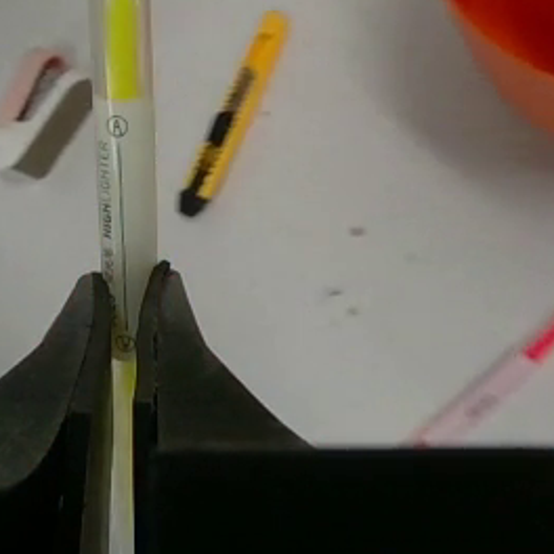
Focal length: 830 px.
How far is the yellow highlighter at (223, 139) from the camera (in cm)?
38.0
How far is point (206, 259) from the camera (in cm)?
37.3
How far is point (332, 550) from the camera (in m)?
0.031
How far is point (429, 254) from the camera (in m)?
0.327
